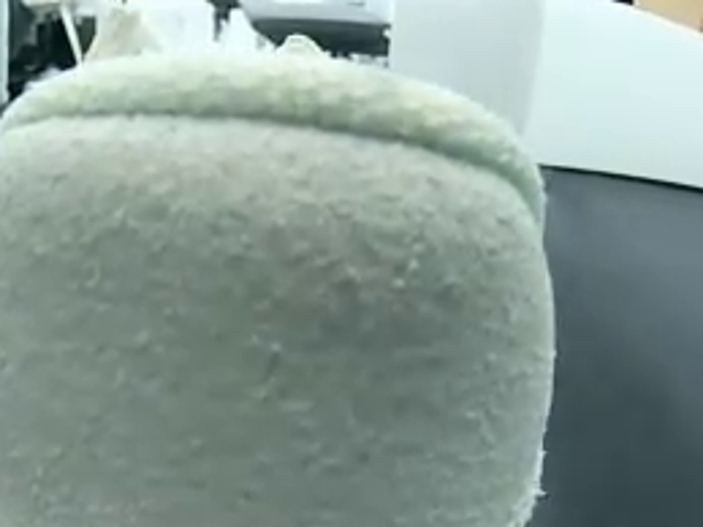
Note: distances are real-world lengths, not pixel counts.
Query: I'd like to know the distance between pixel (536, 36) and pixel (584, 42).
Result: 4 cm
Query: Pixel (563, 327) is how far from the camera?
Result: 24 cm
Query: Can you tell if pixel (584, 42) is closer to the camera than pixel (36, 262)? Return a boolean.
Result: False
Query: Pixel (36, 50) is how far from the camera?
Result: 342 cm
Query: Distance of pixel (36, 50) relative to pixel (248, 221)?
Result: 428 cm
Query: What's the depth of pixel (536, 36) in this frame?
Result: 38 cm
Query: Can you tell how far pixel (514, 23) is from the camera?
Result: 41 cm
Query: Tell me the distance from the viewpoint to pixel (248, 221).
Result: 5 cm
